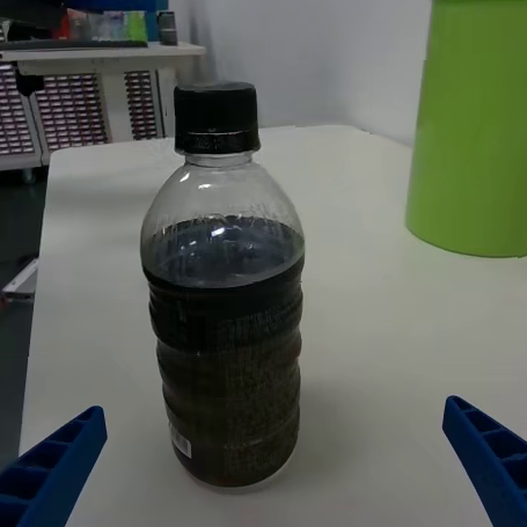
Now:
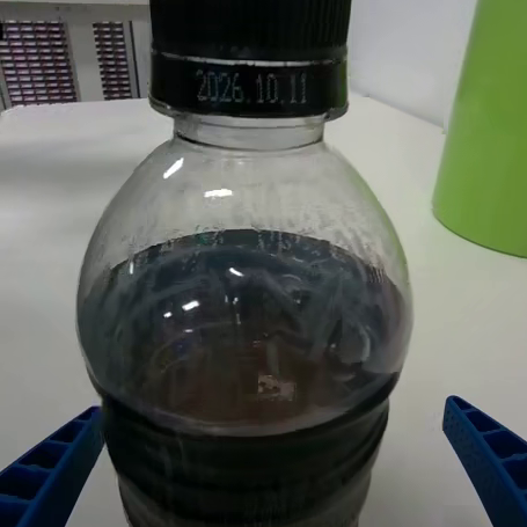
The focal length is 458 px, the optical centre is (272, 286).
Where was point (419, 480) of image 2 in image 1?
[361, 399]
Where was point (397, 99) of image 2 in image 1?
[390, 130]
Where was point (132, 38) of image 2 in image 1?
[157, 84]
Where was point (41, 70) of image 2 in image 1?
[74, 113]
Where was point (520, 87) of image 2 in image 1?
[458, 120]
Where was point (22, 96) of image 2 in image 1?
[57, 138]
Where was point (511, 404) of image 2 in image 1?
[440, 355]
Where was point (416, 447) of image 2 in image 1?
[362, 380]
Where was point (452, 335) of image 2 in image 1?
[403, 310]
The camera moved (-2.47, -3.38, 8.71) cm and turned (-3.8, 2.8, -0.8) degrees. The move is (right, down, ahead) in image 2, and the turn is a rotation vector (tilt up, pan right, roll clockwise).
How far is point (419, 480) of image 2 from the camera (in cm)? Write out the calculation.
In image 1: (361, 399)
Lens distortion: small
Without the rotation = (361, 399) rotated by (3.8, -2.8, 0.8) degrees = (336, 368)
Parallax in y = 368 - 480 = -112 px
Pixels from centre = 368 - 286 = 82 px
Depth = (focal length · move down - pixels from centre · move ahead) / parallax = (458 · (-3.38) - 82 · 8.71) / (-112) = (-1548.04 - 714.22) / (-112) = -2262.26 / (-112) = 20.2 cm
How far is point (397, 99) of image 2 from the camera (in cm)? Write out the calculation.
In image 1: (390, 130)
Lens distortion: small
Without the rotation = (390, 130) rotated by (3.8, -2.8, 0.8) degrees = (371, 99)
Parallax in x = 371 - 397 = -26 px
Pixels from centre = 371 - 272 = 99 px
Depth = (focal length · move right - pixels from centre · move ahead) / parallax = (458 · (-2.47) - 99 · 8.71) / (-26) = (-1131.26 - 862.29) / (-26) = -1993.55 / (-26) = 76.7 cm
